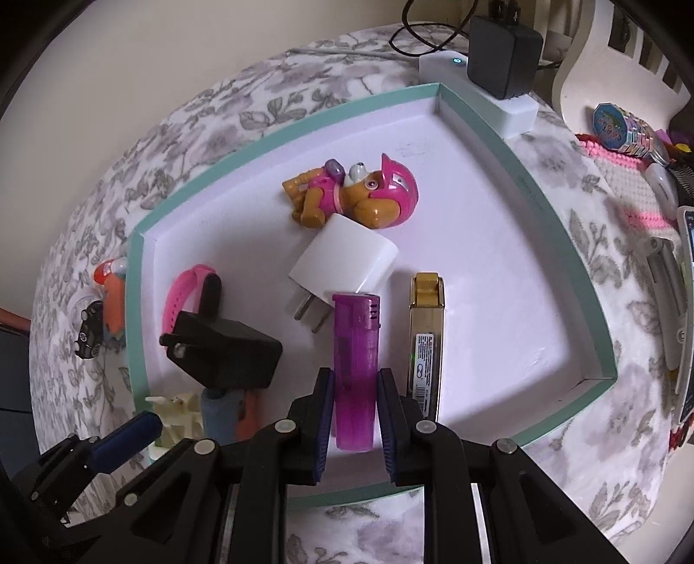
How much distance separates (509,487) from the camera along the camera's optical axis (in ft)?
0.159

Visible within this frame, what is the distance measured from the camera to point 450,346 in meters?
0.132

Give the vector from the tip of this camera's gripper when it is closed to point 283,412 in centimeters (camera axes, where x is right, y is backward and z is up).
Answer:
(-4.1, -1.3, -2.5)

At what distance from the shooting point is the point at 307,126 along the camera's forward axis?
0.529 feet

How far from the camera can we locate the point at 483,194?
147mm

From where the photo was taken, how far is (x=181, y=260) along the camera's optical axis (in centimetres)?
18.6

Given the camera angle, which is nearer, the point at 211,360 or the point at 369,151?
the point at 211,360

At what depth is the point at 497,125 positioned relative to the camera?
0.487 ft

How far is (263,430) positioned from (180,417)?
0.328ft

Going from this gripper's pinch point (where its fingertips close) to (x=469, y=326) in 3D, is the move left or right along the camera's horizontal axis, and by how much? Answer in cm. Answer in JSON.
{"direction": "right", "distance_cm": 6.1}

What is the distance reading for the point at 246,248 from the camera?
0.566 ft

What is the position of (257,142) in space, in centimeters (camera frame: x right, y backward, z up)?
(-7.0, -16.1, 12.1)

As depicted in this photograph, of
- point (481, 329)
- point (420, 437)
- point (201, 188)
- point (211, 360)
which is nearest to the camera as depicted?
point (420, 437)

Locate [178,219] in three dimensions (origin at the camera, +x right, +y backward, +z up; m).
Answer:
(-0.155, -0.193, 0.077)

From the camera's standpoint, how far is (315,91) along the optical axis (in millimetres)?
206

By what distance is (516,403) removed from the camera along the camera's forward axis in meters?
0.118

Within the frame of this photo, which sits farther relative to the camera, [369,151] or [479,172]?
[369,151]

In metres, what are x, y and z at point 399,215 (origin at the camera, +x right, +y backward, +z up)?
(0.025, -0.131, 0.047)

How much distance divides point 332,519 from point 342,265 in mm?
147

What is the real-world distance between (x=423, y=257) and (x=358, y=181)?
56mm

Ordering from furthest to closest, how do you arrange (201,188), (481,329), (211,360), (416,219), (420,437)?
1. (201,188)
2. (416,219)
3. (481,329)
4. (211,360)
5. (420,437)

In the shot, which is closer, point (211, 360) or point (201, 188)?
point (211, 360)

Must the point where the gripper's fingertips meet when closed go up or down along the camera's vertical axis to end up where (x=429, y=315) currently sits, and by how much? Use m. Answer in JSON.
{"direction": "up", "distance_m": 0.032}

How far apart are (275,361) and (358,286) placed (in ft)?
0.213

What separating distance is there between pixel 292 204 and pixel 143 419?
0.169 meters

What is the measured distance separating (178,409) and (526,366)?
0.684ft

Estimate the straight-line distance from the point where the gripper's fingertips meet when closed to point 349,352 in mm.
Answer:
25
